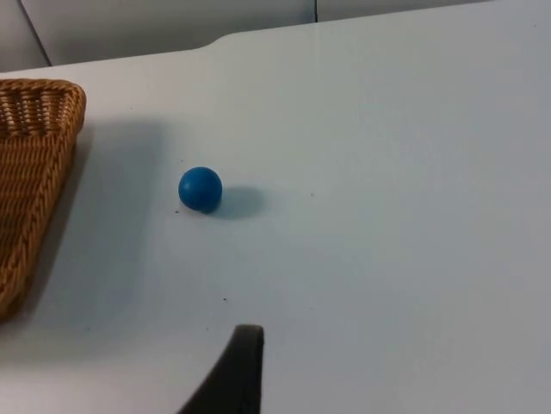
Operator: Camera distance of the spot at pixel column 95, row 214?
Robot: 0.501 m
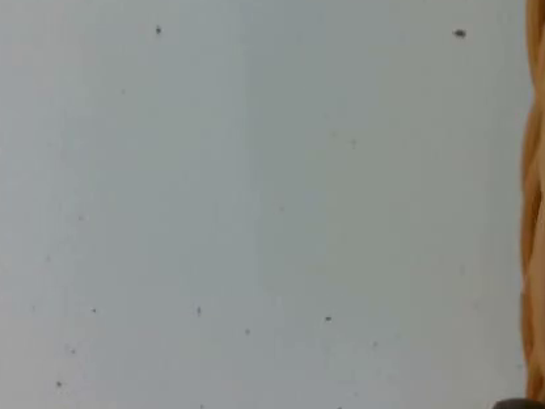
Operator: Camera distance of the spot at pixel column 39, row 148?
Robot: 0.129 m
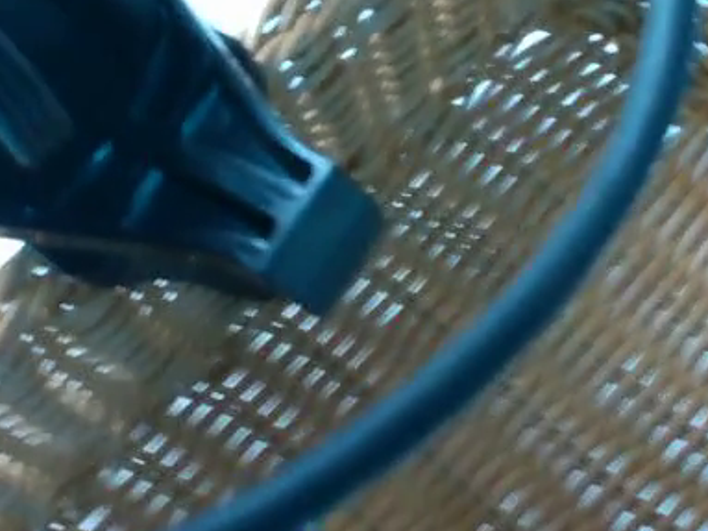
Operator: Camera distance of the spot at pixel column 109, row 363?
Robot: 0.271 m
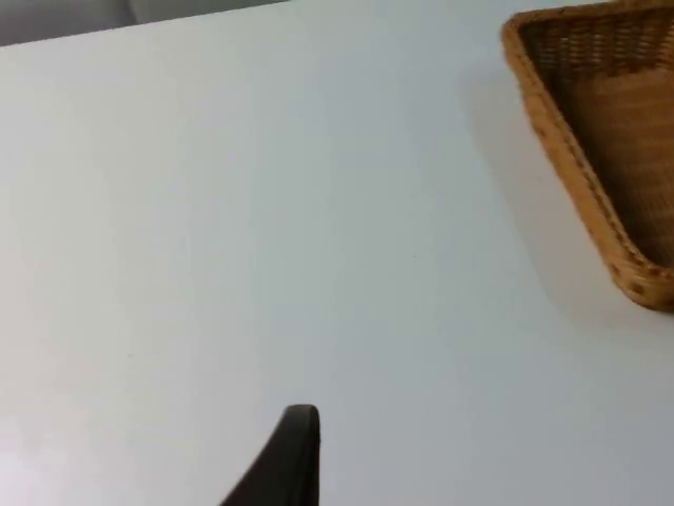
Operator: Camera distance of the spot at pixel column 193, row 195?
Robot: 0.523 m
